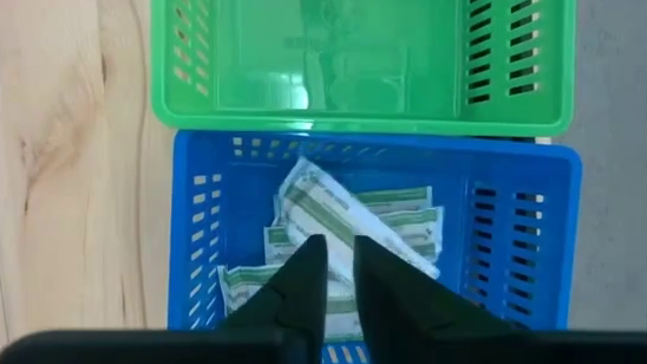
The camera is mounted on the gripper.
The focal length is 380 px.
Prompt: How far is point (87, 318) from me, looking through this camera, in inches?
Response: approx. 6.8 inches

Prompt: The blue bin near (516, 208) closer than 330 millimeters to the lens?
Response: yes

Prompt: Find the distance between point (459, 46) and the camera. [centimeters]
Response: approx. 19.6 centimeters

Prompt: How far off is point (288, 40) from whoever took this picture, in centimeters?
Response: approx. 18.4 centimeters

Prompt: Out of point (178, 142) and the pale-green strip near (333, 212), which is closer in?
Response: point (178, 142)

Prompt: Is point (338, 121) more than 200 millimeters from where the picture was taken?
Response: no

